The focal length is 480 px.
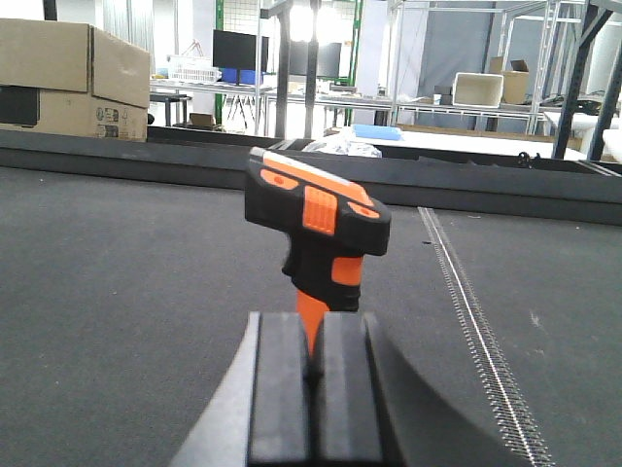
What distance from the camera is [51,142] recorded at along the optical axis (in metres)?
0.948

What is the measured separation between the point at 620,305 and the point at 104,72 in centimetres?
98.1

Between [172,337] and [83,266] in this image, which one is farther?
[83,266]

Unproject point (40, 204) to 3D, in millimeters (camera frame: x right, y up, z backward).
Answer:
(-428, 24, -766)

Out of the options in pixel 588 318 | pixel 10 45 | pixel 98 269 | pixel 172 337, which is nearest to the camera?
pixel 172 337

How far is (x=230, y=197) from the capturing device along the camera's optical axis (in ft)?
2.875

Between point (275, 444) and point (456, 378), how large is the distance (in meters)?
0.350

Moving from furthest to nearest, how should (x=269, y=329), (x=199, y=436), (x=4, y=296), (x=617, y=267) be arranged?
1. (x=617, y=267)
2. (x=4, y=296)
3. (x=269, y=329)
4. (x=199, y=436)

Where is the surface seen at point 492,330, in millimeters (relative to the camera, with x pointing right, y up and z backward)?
(178, -108, -473)

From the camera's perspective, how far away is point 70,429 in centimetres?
31.1

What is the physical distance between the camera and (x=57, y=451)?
0.961ft

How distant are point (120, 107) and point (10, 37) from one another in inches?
9.37

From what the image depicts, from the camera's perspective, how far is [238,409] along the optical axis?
86 mm

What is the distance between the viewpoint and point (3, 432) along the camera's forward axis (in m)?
0.305

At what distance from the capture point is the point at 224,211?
795mm

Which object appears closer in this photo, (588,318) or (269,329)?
(269,329)

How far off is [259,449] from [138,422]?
11.15 inches

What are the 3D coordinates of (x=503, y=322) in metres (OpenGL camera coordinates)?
(0.196, -0.104, -0.490)

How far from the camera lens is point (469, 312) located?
0.506 m

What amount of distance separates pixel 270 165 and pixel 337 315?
187 millimetres

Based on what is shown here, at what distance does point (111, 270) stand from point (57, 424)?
0.832ft

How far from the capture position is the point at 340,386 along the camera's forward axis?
9.3 centimetres
